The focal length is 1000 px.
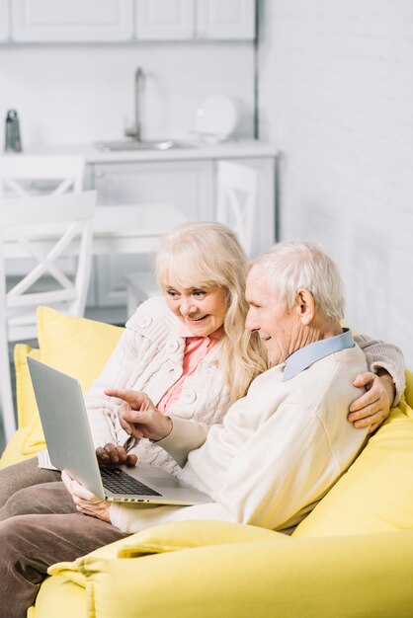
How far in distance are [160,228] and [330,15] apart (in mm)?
1372

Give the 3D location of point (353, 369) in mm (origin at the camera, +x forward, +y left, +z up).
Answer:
(1854, -271, -112)

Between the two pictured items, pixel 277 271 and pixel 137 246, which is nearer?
pixel 277 271

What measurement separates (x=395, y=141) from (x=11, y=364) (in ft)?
7.19

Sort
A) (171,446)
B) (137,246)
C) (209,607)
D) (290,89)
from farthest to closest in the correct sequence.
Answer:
(290,89), (137,246), (171,446), (209,607)

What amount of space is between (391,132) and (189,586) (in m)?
2.75

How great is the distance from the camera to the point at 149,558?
57.4 inches

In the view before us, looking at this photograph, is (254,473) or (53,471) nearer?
(254,473)

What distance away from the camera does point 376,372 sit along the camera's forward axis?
6.56 ft

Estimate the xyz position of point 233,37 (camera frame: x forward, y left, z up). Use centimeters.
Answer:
(566, -15, 154)

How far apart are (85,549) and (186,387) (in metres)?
0.44

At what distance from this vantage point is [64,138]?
5.80 metres

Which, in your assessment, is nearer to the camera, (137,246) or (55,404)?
(55,404)

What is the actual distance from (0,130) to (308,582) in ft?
15.0

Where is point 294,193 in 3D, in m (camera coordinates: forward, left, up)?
(5.27, -0.46, 0.61)

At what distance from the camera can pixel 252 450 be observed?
176cm

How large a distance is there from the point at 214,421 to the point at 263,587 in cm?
76

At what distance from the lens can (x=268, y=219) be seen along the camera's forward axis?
557 cm

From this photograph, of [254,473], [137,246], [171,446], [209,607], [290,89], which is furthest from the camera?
[290,89]

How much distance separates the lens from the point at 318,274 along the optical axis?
1849 mm

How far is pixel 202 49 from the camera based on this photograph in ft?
19.2

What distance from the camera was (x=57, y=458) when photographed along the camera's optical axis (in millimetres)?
2018

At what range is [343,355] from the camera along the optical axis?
1.85 m
